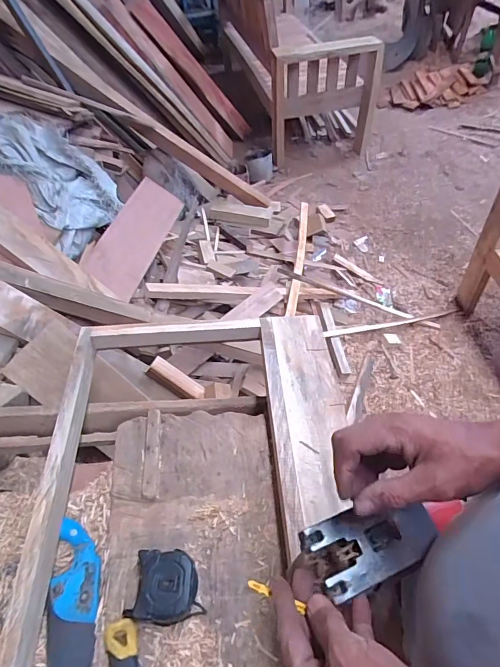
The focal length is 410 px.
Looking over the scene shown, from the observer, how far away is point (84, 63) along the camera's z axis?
1.593 m

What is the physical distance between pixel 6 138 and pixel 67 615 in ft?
4.207

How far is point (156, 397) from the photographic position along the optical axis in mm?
1131

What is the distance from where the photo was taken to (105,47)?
1.683 m

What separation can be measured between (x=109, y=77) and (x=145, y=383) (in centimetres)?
138.0

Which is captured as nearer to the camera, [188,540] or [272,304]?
[188,540]

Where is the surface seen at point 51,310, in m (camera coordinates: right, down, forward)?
(-0.515, -0.060, 1.056)

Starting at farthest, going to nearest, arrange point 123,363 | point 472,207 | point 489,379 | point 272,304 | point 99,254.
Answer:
point 472,207 > point 489,379 > point 272,304 > point 99,254 > point 123,363

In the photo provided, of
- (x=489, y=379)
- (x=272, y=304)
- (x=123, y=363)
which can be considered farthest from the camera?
(x=489, y=379)

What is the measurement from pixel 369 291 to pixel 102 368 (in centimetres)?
135.9

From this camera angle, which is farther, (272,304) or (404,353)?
(404,353)

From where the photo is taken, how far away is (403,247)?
2224mm

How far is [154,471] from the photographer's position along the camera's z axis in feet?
2.216

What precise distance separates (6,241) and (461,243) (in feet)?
7.067

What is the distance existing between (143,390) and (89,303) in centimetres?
27.7

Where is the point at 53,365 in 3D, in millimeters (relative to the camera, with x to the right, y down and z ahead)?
(-485, 78, 1004)

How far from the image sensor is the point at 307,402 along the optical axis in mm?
724

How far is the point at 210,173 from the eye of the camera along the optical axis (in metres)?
2.015

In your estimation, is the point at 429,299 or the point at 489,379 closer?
the point at 489,379

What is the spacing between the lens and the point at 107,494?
0.675 metres

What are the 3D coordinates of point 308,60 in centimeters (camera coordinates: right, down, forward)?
(32.5, -152.2, 227.5)

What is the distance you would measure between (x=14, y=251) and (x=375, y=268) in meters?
1.622

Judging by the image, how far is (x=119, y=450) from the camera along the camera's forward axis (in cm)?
70.5
